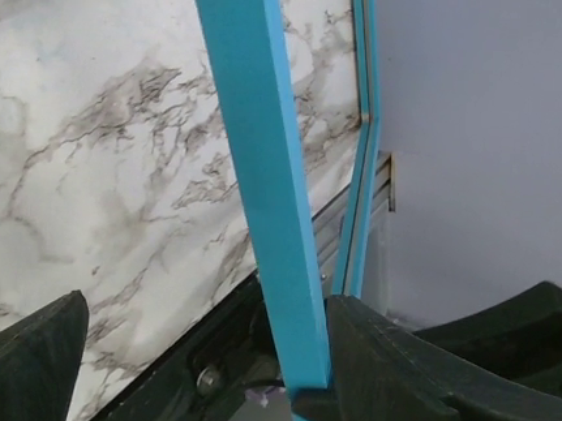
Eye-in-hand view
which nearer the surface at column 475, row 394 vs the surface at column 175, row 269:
The surface at column 475, row 394.
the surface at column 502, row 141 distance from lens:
61.2cm.
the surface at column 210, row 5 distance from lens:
15.5cm.
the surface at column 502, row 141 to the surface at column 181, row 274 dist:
40.8cm.
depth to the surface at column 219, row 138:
42.2cm.
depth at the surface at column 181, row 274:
41.5cm.
